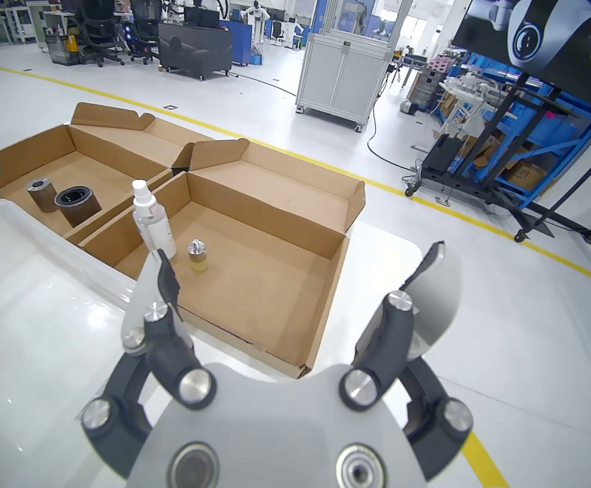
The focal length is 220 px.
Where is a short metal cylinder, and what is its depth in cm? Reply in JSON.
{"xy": [79, 204], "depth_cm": 31.6}
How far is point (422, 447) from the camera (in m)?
0.06
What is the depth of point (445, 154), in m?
1.61
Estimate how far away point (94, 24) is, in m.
2.66
